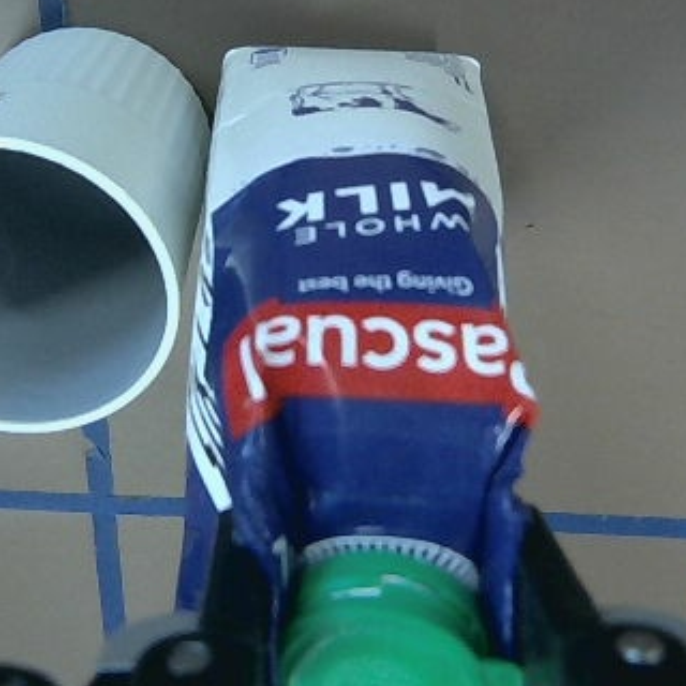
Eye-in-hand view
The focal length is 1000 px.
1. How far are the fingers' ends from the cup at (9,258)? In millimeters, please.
191
